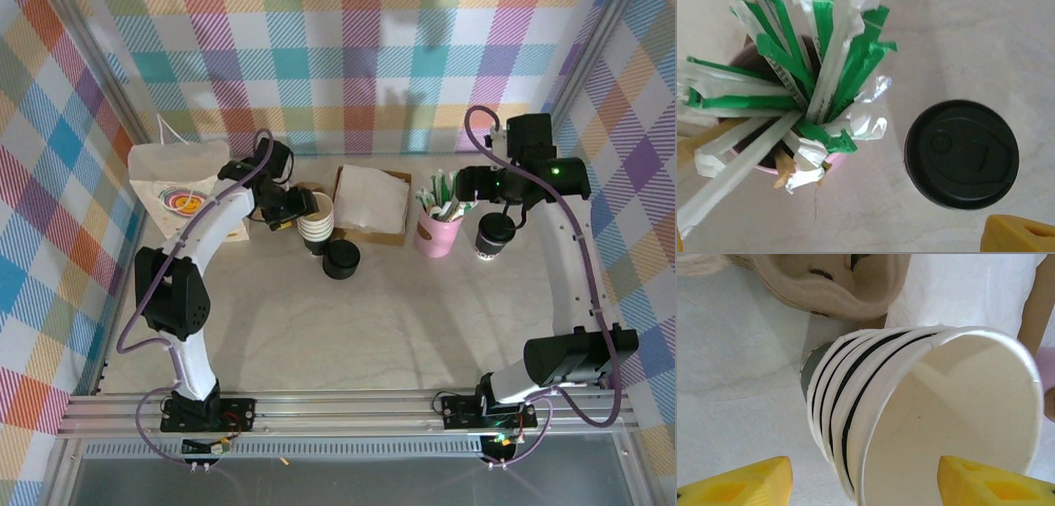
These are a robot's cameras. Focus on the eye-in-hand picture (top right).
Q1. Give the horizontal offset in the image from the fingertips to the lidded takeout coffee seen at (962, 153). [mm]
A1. Estimate: 104mm to the right.

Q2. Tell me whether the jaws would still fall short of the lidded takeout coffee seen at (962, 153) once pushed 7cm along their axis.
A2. yes

